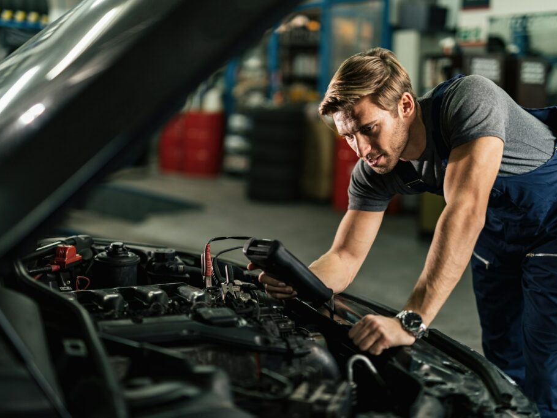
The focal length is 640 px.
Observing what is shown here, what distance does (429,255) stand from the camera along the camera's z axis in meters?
1.65

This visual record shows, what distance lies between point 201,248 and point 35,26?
2668mm

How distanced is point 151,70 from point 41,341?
1.63 feet

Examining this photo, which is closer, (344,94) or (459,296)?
(344,94)

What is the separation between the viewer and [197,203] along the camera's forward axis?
23.1ft

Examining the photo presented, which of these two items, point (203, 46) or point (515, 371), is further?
point (515, 371)

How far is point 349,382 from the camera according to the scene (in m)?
1.28

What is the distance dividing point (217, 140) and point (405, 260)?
4830mm

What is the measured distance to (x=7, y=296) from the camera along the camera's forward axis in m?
1.13

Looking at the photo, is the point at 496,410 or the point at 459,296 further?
the point at 459,296

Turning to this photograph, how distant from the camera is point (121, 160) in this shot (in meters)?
1.08

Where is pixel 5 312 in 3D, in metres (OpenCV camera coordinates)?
(-0.46, 0.18, 1.09)

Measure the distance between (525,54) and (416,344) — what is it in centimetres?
514

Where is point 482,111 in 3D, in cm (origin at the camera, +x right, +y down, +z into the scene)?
(54, -26, 169)

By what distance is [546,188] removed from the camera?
1914 millimetres

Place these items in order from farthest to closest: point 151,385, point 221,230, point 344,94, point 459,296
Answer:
point 221,230, point 459,296, point 344,94, point 151,385

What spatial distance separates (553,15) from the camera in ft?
18.7

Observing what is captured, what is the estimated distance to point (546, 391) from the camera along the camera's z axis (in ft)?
6.53

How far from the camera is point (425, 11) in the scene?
6456 millimetres

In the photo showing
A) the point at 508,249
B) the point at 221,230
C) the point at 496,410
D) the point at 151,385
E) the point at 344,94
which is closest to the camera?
the point at 151,385

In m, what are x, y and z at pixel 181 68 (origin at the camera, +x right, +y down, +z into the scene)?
(-0.16, -0.24, 1.08)

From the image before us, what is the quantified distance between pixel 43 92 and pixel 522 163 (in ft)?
4.42

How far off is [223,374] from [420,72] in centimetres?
592
